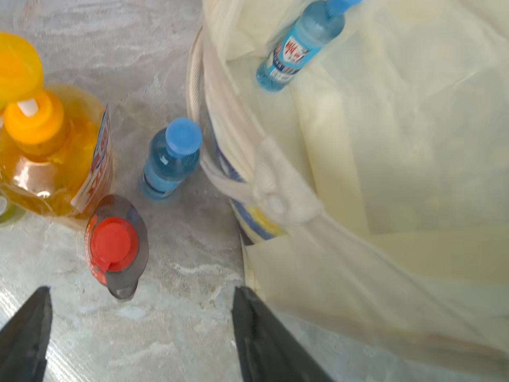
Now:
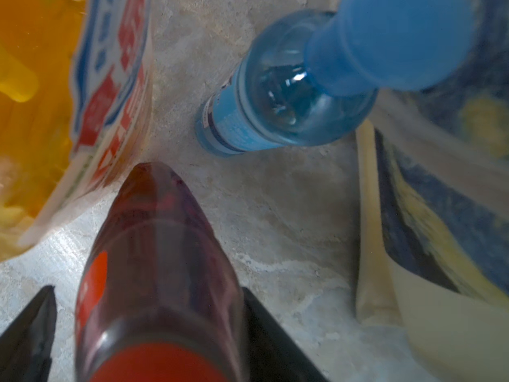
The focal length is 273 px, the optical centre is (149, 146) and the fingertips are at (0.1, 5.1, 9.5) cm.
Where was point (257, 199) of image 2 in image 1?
[181, 227]
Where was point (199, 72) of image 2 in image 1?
[141, 152]
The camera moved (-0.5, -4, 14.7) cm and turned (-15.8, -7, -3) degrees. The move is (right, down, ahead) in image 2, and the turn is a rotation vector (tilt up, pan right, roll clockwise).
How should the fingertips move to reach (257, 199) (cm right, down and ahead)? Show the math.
Same point in image 1: (181, 227)
Lens distortion: small
With the camera's turn undone = (181, 227) rotated by (15.8, 7, 3) degrees = (211, 153)
Shift in x = 211 - 257 = -46 px
Pixels from centre = 211 - 149 = 62 px
Depth = (focal length * move right - pixels from centre * move ahead) / shift = (273 * (-0.5) - 62 * 14.7) / (-46) = (-136.5 - 911.4) / (-46) = -1047.9 / (-46) = 22.8 cm
Right of the camera: about 9.2 cm
Down from the camera: about 4.1 cm
From the fingertips = (right, down, depth) - fingertips = (9.2, 4.1, 22.8) - (0.1, 5.1, 9.5) = (9.1, -1.0, 13.3) cm
Would closing now pinch that exact spot? no
